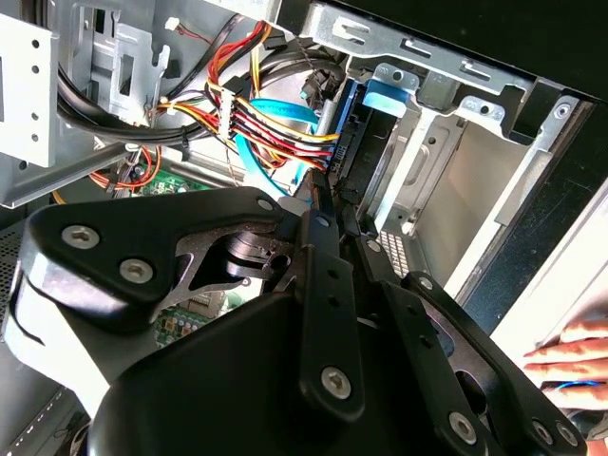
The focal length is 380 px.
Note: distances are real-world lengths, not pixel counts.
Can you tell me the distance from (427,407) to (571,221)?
0.116 m

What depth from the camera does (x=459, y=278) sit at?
0.167 meters

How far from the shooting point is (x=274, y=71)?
0.233 metres

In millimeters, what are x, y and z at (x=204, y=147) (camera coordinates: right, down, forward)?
(-87, -70, 334)

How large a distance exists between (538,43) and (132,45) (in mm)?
239

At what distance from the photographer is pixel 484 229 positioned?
0.514ft

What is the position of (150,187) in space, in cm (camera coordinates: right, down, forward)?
(-13.9, -3.5, 34.2)

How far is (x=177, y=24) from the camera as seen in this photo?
28.9cm

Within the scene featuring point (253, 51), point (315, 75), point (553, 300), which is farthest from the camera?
point (553, 300)

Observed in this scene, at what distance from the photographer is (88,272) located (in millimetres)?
66

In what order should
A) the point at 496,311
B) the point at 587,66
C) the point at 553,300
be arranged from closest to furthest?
the point at 587,66 → the point at 496,311 → the point at 553,300

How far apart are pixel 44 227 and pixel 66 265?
0.033 feet

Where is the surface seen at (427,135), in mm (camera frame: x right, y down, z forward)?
(102, -74, 305)

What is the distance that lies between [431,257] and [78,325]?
0.244m

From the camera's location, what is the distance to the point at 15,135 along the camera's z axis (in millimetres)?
172

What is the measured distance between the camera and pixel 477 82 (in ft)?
0.437

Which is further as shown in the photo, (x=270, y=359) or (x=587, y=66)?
(x=587, y=66)

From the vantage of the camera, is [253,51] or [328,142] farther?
[253,51]

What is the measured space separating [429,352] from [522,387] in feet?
0.099

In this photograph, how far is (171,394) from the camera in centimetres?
5.8

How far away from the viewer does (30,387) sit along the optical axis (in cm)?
30.6

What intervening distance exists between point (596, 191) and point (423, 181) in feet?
0.609

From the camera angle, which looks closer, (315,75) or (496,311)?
(496,311)
